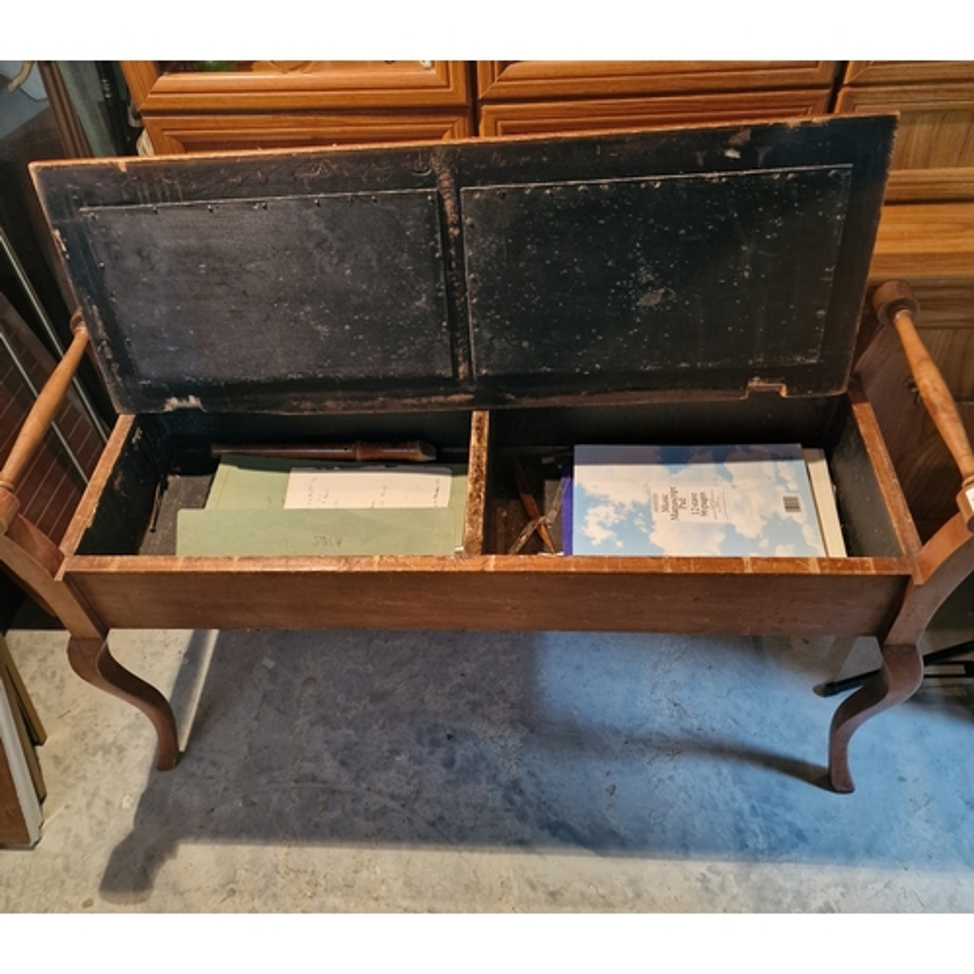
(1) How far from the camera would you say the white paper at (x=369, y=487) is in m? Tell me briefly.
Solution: Close to 1.69 m.
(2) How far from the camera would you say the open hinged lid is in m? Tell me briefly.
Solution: Close to 1.49 m.
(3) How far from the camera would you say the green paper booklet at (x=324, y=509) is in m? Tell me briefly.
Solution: Close to 1.64 m.
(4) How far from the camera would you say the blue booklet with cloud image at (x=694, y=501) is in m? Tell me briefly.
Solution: Close to 1.62 m.
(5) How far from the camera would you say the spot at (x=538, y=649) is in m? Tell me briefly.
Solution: Close to 1.88 m.
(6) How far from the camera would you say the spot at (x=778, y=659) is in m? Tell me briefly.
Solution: Close to 1.85 m.
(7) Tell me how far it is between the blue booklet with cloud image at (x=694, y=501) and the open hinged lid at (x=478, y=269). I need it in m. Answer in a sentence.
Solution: It comes to 0.39 m.
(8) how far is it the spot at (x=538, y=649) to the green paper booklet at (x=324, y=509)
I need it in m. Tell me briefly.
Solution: Roughly 0.41 m.
